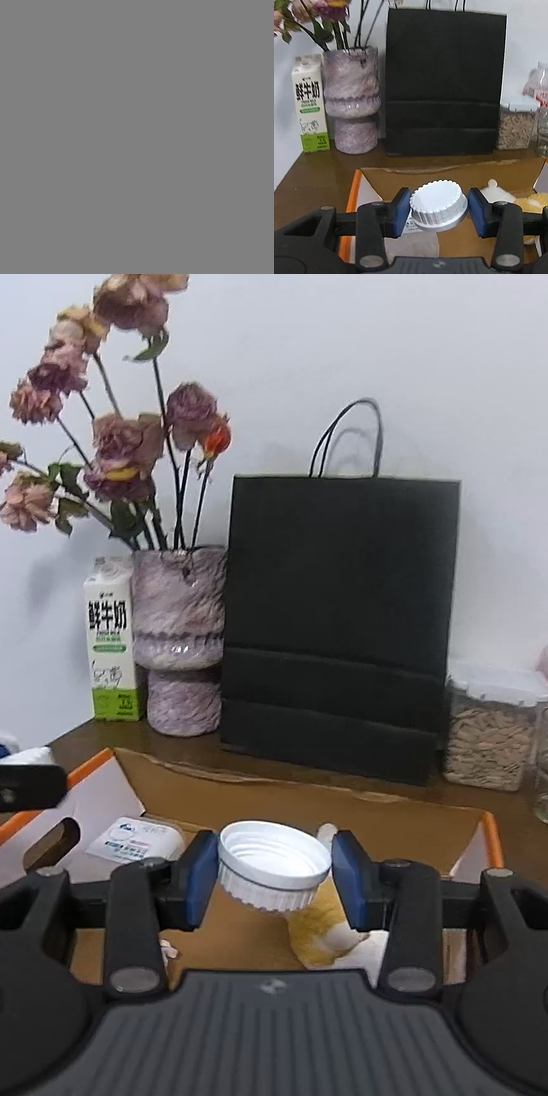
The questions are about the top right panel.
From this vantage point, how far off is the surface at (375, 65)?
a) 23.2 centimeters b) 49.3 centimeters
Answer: b) 49.3 centimeters
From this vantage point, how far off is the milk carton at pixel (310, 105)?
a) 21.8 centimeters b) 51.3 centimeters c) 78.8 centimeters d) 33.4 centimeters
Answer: b) 51.3 centimeters
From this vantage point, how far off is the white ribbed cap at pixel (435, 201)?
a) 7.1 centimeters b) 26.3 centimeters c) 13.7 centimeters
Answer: c) 13.7 centimeters
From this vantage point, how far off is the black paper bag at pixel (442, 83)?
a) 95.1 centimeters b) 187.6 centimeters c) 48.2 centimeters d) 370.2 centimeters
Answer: c) 48.2 centimeters
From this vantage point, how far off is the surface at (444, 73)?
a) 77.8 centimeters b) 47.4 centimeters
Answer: b) 47.4 centimeters
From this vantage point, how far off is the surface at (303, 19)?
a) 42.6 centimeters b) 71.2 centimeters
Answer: a) 42.6 centimeters
